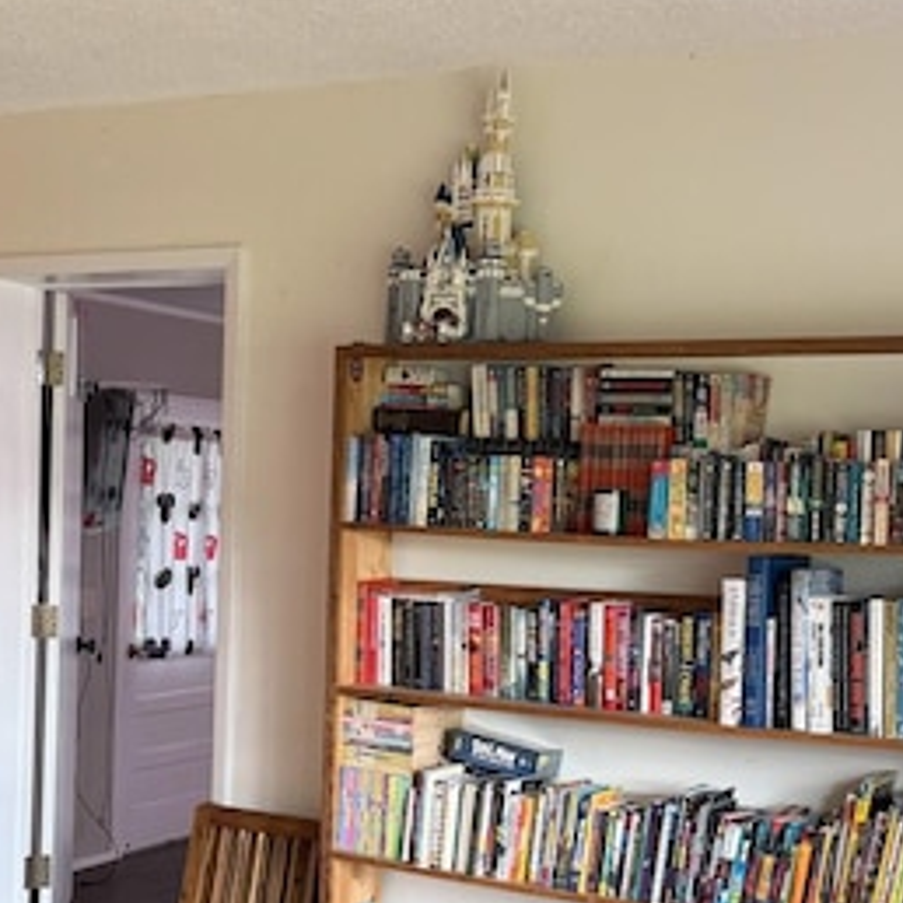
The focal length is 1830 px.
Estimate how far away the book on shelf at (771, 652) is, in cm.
387.9
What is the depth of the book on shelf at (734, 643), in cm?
390.2
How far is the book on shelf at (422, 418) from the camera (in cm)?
432.4
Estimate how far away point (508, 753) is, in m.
4.387
